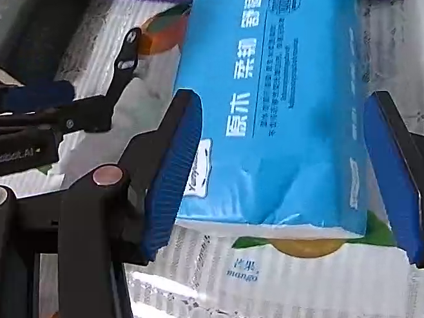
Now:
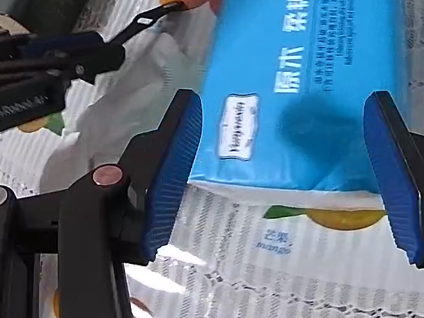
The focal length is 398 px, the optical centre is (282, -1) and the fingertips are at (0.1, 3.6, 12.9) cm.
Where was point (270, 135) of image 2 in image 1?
[222, 175]
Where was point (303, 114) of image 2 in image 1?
[250, 155]
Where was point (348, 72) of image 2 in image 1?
[291, 115]
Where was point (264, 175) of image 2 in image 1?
[219, 211]
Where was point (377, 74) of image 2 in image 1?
[319, 116]
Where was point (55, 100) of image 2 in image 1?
[47, 152]
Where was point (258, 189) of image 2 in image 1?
[216, 224]
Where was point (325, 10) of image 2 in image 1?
[271, 56]
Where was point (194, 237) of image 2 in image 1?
[170, 267]
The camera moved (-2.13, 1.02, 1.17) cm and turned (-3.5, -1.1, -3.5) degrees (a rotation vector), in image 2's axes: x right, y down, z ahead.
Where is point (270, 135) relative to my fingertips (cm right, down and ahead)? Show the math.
Same point in image 1: (222, 175)
Lens distortion: too large to triangulate
Depth by eye ~ 14.6 cm
Right of the camera ~ -0.4 cm
Down from the camera ~ 5.2 cm
Offset = (right, down, depth) - fingertips = (-0.4, 5.2, 14.6) - (0.1, 3.6, 12.9) = (-0.5, 1.6, 1.7) cm
Between the fingers? no
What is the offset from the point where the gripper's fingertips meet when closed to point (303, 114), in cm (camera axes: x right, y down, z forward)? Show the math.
Same point in image 1: (250, 155)
Lens distortion: large, but it has little effect on this depth
Without the rotation = (250, 155) rotated by (3.5, 1.1, 3.5) degrees = (250, 125)
Parallax in x = 250 - 303 = -53 px
Pixels from centre = 250 - 282 = -32 px
Depth = (focal length * move right - pixels from centre * move ahead) / parallax = (398 * (-2.13) - (-32) * 1.17) / (-53) = (-847.74 - (-37.44)) / (-53) = -810.3 / (-53) = 15.3 cm
Right of the camera ~ 0.8 cm
Down from the camera ~ 4.6 cm
Offset = (right, down, depth) - fingertips = (0.8, 4.6, 15.3) - (0.1, 3.6, 12.9) = (0.7, 1.0, 2.4) cm
Between the fingers? no
